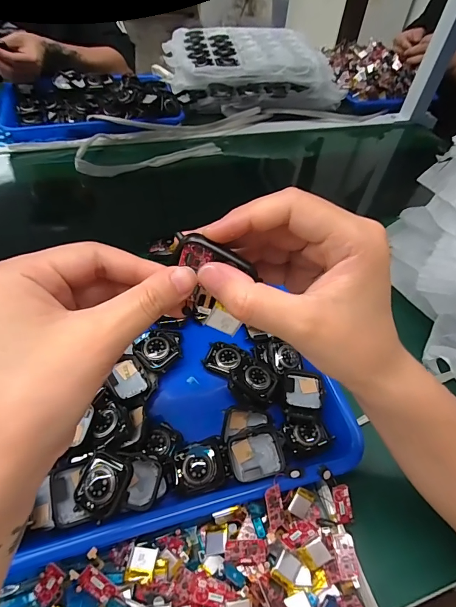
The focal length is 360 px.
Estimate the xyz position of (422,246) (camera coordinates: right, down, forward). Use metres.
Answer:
(0.224, -0.066, 0.419)

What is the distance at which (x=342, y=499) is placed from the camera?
0.297m

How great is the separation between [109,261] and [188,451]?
192 mm

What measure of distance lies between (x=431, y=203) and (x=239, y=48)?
62.9 cm

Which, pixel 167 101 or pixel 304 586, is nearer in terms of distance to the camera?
pixel 304 586

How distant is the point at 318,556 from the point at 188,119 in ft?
2.489

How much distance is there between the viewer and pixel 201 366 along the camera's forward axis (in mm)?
363

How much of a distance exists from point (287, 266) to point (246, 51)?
2.413ft

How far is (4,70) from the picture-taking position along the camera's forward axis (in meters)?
0.677

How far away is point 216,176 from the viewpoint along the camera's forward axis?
200.9 centimetres

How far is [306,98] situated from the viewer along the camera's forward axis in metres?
0.742

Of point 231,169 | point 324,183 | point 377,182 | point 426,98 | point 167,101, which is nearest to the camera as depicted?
point 167,101

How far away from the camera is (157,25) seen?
2296mm

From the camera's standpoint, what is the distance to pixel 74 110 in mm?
690

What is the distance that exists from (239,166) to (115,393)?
1937 mm

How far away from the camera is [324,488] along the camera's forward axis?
0.310 m

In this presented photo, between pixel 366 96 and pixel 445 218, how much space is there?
567 millimetres

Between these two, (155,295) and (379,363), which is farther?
(379,363)

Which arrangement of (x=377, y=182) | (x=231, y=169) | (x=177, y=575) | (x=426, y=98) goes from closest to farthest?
1. (x=177, y=575)
2. (x=426, y=98)
3. (x=377, y=182)
4. (x=231, y=169)

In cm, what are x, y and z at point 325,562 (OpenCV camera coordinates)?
(7.1, 18.8, 26.4)

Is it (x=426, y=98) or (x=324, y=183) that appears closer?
(x=426, y=98)

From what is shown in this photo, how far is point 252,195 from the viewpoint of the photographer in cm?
212.7

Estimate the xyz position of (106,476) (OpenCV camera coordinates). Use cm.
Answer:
(-8.8, 12.6, 26.4)
